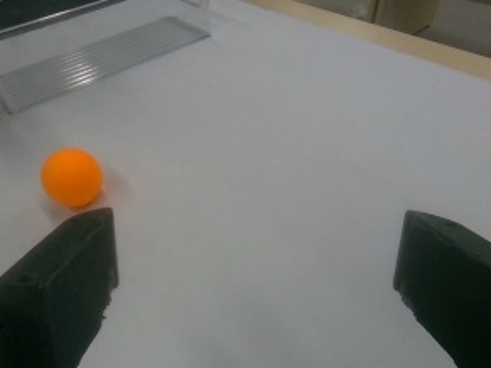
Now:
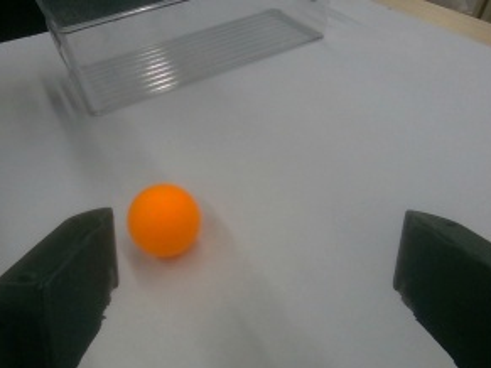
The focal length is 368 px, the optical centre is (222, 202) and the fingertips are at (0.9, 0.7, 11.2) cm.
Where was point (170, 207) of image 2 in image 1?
[76, 166]
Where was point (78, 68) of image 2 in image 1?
out of view
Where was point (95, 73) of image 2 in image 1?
[9, 79]
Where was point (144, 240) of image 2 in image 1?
[55, 194]
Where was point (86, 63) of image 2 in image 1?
out of view
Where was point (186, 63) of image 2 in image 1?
[92, 65]
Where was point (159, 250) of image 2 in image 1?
[68, 201]
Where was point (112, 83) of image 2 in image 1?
[26, 87]
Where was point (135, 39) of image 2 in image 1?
[42, 46]
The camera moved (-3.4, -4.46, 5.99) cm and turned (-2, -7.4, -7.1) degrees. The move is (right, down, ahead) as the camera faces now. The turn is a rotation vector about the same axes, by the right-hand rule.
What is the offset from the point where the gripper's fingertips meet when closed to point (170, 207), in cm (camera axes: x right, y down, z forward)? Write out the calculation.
In image 1: (76, 166)
Lens distortion: small
Without the rotation = (76, 166) rotated by (2, 7.4, 7.1) degrees = (134, 140)
Disparity in y = 140 - 207 = -67 px
Pixels from centre = 140 - 202 = -62 px
Depth = (focal length * move down - pixels from centre * move ahead) / disparity = (368 * (-4.46) - (-62) * 5.99) / (-67) = (-1641.28 - (-371.38)) / (-67) = -1269.9 / (-67) = 19.0 cm
Right of the camera = (x - centre x) * depth / focal length = (170 - 222) * 19.0 / 368 = -2.7 cm
Down from the camera = (y - centre y) * depth / focal length = (207 - 202) * 19.0 / 368 = 0.3 cm
From the fingertips = (right, down, depth) - fingertips = (-2.7, 0.3, 19.0) - (0.9, 0.7, 11.2) = (-3.6, -0.4, 7.8) cm
If I closed now, would that point be between the fingertips? no
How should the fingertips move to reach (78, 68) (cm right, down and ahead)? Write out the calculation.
In image 1: out of view, so can't triangulate
Depth by eye: about 28.3 cm
Right of the camera = (x - centre x) * depth / focal length = (78 - 222) * 28.3 / 368 = -11.1 cm
Down from the camera = (y - centre y) * depth / focal length = (68 - 202) * 28.3 / 368 = -10.3 cm
From the fingertips = (right, down, depth) - fingertips = (-11.1, -10.3, 28.3) - (0.9, 0.7, 11.2) = (-12.0, -11.0, 17.1) cm
If I closed now, would that point be between the fingertips? no
